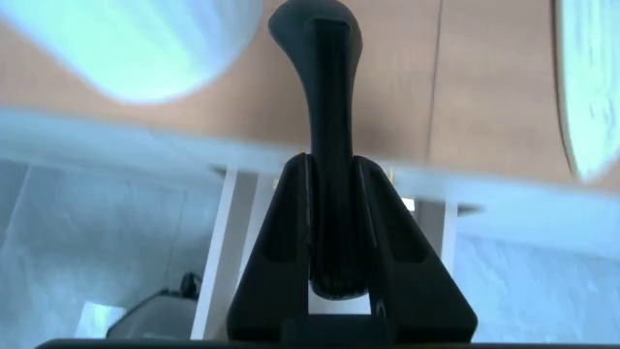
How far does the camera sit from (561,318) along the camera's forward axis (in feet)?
3.039

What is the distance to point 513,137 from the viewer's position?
245mm

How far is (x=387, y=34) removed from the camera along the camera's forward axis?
0.877 ft

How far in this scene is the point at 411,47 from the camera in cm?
26.4

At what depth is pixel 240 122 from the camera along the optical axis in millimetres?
249

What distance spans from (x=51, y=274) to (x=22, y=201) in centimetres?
27.7

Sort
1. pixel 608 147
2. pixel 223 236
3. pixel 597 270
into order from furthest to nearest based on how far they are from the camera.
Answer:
pixel 597 270 → pixel 223 236 → pixel 608 147

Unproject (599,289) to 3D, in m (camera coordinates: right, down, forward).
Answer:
(0.862, 0.341, 0.929)

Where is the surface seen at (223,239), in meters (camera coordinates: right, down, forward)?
(-0.130, 0.101, 0.487)

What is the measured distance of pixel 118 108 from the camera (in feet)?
0.838

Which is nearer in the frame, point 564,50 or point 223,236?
point 564,50

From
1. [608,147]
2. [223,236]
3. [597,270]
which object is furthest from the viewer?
[597,270]

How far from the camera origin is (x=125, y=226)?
105.7 cm

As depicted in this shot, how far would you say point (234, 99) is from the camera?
9.88 inches

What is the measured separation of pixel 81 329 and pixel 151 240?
1.173 feet

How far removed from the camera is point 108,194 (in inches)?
42.61

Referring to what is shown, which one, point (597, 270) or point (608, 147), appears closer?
point (608, 147)

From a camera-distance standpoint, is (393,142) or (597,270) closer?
(393,142)

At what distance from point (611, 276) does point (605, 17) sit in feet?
3.397

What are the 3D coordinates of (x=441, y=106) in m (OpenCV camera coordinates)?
(0.106, -0.054, 0.251)

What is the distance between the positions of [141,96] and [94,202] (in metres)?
1.038

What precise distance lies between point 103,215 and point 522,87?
1.208m
